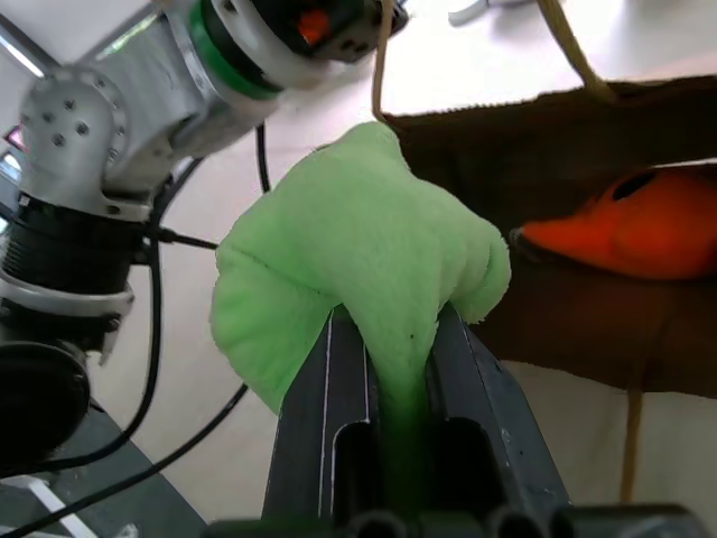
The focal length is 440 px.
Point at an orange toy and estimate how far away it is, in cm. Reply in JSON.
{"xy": [648, 229], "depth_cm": 19.9}
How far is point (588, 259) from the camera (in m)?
0.222
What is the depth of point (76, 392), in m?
0.215
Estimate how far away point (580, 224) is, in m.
0.220
